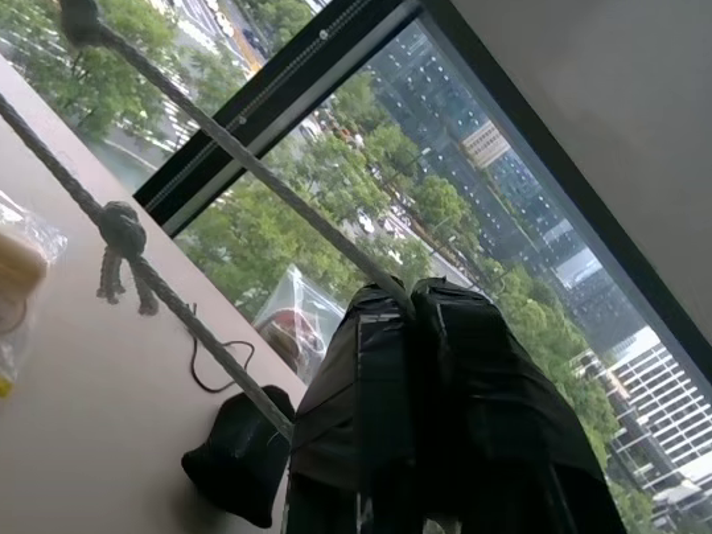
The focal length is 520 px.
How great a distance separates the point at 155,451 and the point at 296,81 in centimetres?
60.4

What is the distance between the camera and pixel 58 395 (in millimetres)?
313

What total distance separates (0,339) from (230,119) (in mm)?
551

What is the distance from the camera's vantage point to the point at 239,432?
0.387 metres

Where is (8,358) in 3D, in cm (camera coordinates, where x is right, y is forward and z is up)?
(-20.5, 30.1, -5.4)

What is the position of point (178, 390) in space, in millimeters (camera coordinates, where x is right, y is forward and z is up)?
(-138, 405, -96)

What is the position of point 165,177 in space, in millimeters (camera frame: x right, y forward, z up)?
(-304, 822, 143)

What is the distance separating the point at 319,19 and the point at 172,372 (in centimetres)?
57.3

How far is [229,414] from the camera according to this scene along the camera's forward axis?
40.5 cm

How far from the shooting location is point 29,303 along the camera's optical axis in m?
0.335

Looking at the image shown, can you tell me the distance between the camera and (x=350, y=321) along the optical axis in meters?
0.078

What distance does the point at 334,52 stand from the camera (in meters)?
0.782

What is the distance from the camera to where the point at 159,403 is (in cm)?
37.8

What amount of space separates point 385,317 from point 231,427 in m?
0.343

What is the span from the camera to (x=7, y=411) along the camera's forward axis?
28.2 centimetres

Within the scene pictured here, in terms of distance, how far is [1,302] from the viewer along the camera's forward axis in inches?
12.54
